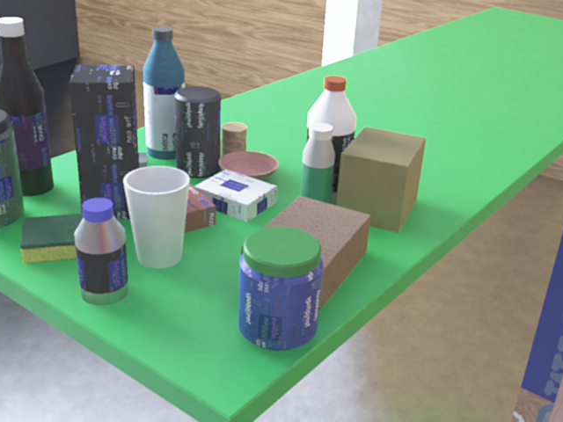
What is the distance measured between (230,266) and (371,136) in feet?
0.92

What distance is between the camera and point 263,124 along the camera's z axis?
1248 millimetres

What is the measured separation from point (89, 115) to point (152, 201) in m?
0.16

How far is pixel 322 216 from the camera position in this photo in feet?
2.77

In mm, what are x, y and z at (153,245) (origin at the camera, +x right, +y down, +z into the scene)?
(-146, 40, 806)

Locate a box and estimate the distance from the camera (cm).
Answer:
[105, 132], 86.3 cm

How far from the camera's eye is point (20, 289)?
0.78m

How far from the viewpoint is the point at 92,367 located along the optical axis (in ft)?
6.60

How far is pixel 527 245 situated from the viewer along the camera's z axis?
274.5 centimetres

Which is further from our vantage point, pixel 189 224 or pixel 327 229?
pixel 189 224

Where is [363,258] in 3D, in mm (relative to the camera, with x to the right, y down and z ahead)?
(101, 58, 866)

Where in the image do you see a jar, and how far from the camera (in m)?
(280,287), 0.661 m

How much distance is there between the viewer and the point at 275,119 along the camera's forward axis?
4.179 ft

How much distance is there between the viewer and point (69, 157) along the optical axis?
3.554 feet

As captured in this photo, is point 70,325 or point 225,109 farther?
point 225,109

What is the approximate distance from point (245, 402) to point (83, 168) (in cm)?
39.5

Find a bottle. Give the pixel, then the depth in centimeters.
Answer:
(24, 109), 91.0 centimeters

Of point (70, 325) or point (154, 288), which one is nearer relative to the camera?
point (70, 325)

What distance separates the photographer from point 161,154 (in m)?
1.09

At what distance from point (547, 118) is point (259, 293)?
902mm
